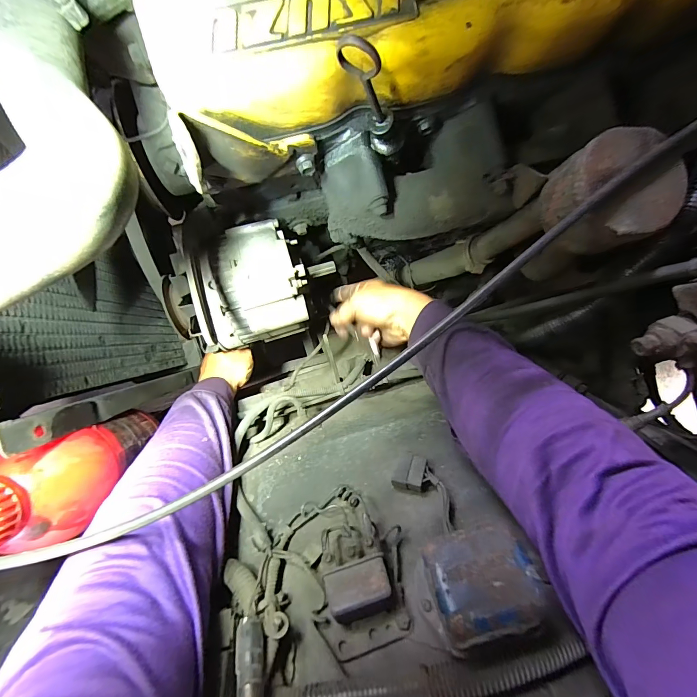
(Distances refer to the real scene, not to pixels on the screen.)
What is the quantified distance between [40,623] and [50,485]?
0.088m

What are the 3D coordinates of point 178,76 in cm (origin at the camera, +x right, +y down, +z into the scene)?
(-11.6, -18.5, 23.4)

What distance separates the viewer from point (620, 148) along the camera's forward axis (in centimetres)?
24.3

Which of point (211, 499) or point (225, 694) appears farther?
point (211, 499)

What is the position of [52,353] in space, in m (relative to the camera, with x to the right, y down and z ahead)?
(-0.266, 0.005, 0.308)

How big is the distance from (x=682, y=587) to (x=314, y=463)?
0.280 metres

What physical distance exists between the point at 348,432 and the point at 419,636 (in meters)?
0.184

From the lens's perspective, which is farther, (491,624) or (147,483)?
(147,483)

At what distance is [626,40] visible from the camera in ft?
0.977

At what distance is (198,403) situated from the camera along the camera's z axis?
37.7 centimetres

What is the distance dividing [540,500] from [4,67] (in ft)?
1.394

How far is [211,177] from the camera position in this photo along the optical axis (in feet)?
0.971

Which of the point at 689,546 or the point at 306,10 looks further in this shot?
the point at 306,10

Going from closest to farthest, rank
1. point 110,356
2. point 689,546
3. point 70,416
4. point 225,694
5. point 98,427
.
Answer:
point 689,546 → point 225,694 → point 70,416 → point 98,427 → point 110,356

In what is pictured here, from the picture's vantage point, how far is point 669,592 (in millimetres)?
159

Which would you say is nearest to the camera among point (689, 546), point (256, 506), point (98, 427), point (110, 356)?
point (689, 546)

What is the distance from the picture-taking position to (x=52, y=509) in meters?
0.241

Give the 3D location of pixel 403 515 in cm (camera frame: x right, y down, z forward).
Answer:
(5.0, 15.2, 31.3)

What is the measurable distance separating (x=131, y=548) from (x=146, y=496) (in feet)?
0.118

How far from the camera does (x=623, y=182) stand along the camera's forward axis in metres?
0.239

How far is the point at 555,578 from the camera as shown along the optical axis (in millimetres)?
217

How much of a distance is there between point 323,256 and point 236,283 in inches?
7.21

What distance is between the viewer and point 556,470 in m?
0.234
